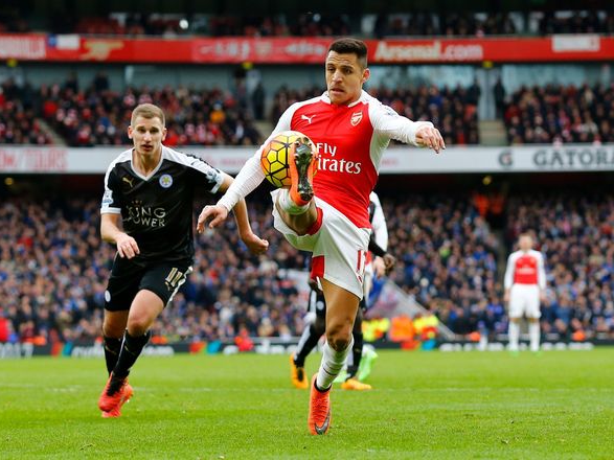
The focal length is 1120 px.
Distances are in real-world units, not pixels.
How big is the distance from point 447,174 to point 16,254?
15800 mm

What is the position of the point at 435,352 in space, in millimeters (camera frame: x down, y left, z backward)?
(2889, -3024, -26266)

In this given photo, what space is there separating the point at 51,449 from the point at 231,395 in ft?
16.2

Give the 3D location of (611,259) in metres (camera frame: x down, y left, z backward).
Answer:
(0.93, -9.52, -34.99)

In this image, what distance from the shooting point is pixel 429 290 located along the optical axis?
111 ft

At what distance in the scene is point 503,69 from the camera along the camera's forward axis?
42.3m

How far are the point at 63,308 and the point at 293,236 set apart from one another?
81.1 feet

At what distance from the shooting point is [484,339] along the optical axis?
95.5 ft

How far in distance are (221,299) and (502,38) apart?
15845 millimetres

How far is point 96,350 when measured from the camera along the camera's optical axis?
28.1m

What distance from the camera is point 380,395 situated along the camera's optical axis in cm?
1123

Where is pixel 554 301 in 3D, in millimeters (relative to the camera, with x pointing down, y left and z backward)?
(2101, -7270, -32788)

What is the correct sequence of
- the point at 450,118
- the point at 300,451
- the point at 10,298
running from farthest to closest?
the point at 450,118 → the point at 10,298 → the point at 300,451

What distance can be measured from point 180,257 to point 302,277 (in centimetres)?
2577

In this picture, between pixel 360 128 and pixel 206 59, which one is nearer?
pixel 360 128

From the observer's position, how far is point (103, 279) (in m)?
33.1

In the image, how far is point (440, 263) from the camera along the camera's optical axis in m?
35.3

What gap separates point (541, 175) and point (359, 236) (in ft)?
113

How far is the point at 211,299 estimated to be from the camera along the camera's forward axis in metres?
32.7

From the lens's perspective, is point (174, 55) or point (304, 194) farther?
point (174, 55)

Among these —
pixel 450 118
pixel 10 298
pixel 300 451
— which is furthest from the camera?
pixel 450 118

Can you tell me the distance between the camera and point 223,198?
7337 millimetres

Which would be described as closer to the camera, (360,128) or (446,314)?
(360,128)
